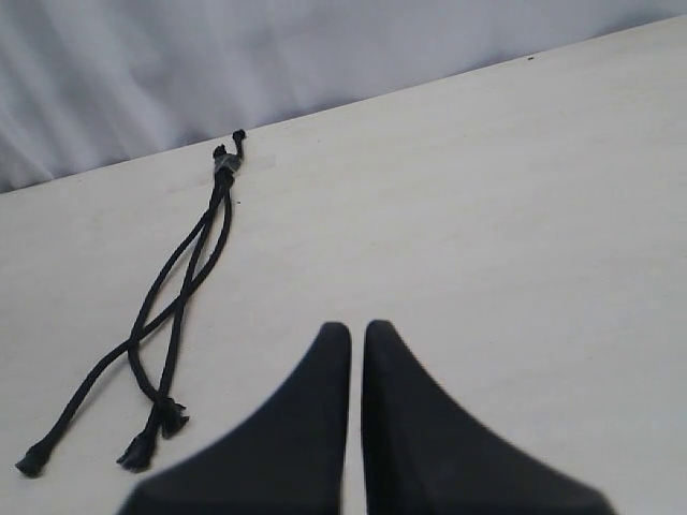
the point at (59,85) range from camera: 72.3 centimeters
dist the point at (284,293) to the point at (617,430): 25.3 centimeters
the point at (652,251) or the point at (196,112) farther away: the point at (196,112)
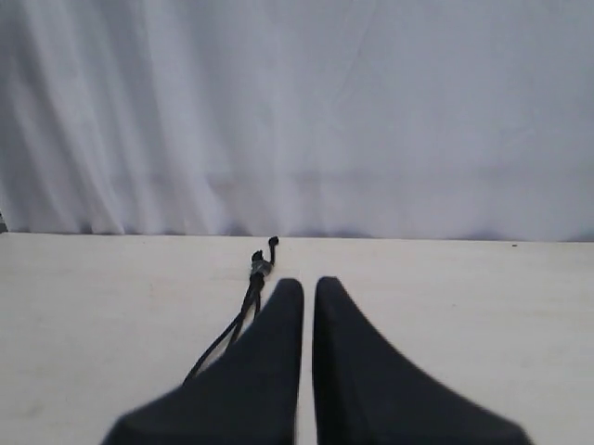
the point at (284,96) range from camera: 70.5 centimeters
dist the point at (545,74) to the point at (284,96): 36.1 centimeters
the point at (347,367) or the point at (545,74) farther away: the point at (545,74)
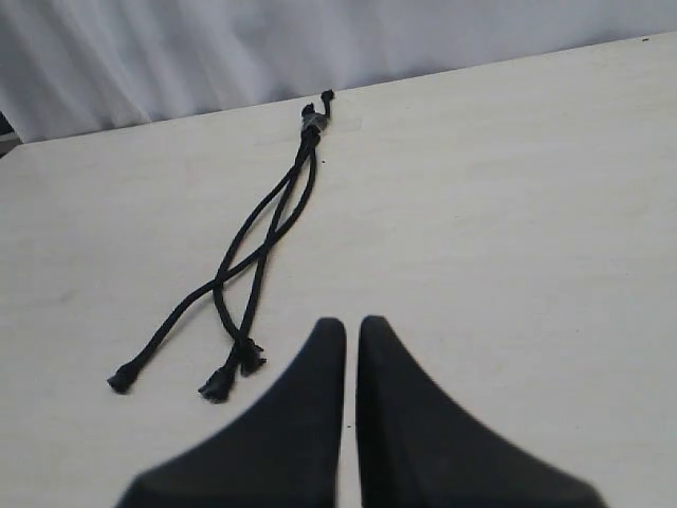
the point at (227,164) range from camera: 64.4 centimeters
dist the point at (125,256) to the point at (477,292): 35.5 centimeters
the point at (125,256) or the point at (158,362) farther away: the point at (125,256)
